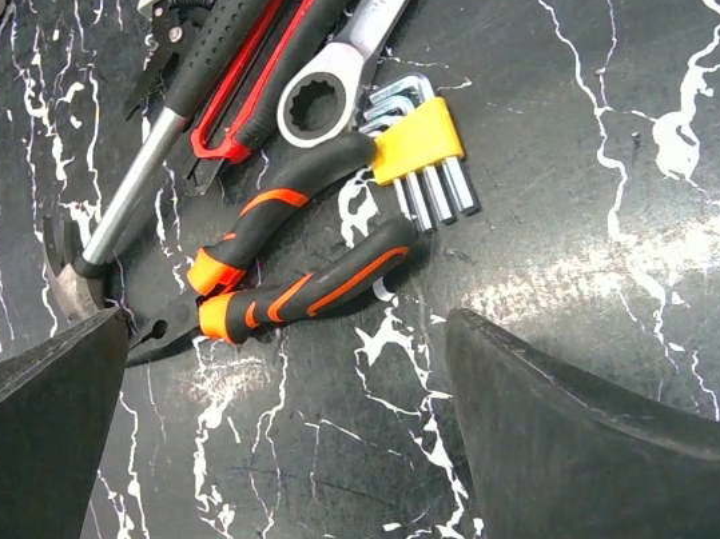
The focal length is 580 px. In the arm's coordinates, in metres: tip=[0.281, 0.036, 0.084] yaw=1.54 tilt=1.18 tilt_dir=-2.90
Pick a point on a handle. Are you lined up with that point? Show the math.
Handle: pixel (346, 154)
Spot straight below the gripper: (394, 337)
Gap right in the picture ≈ -0.008 m
Gap up in the picture ≈ 0.067 m
Picture right, in the arm's axes = (cos(yaw), sin(yaw)) = (cos(1.54), sin(1.54)) = (0.031, 1.000)
Picture up, in the arm's axes = (-sin(yaw), cos(yaw)) = (-1.000, 0.031)
Move = gap right × picture right + gap up × picture up = -0.008 × (0.031, 1.000) + 0.067 × (-1.000, 0.031) = (-0.067, -0.006) m
Target = tip + move = (0.281, 0.036) + (-0.067, -0.006) = (0.214, 0.030) m
Distance to move = √((-0.067)² + (-0.006)²) = 0.067 m
Lined up (within 0.02 m)? 0.067 ≥ 0.02, so no
